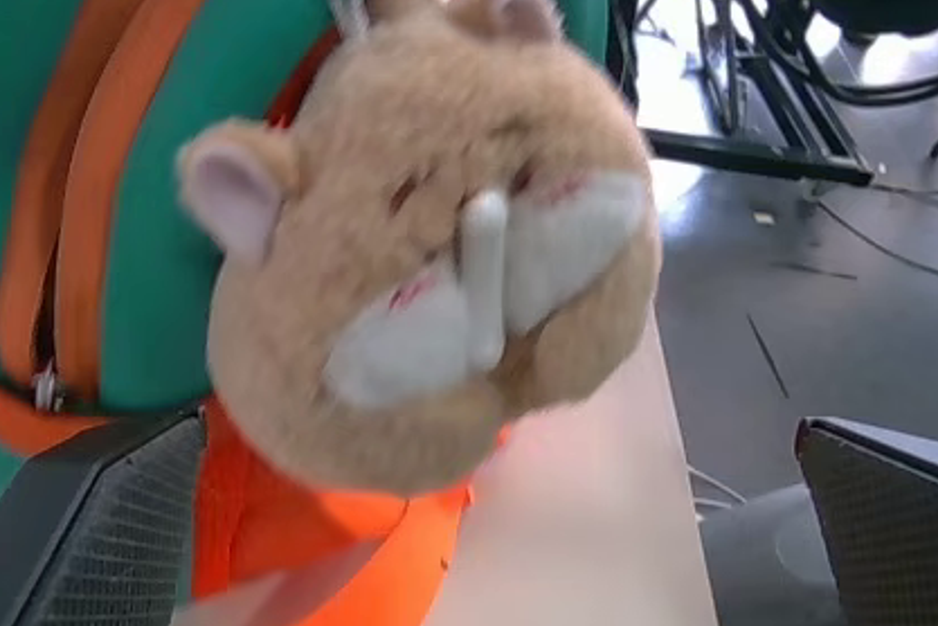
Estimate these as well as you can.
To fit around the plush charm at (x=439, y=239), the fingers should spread 7.0 cm.
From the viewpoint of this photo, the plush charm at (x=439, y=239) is 11.8 cm away.
